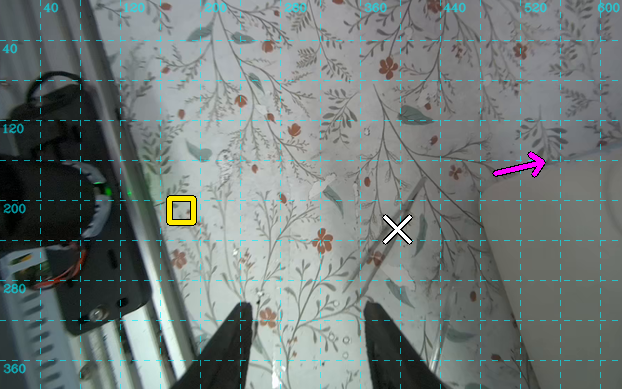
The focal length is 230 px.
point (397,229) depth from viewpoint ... 0.209 metres
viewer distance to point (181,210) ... 0.209 metres
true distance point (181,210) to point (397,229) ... 0.195 metres
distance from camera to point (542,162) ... 0.212 metres
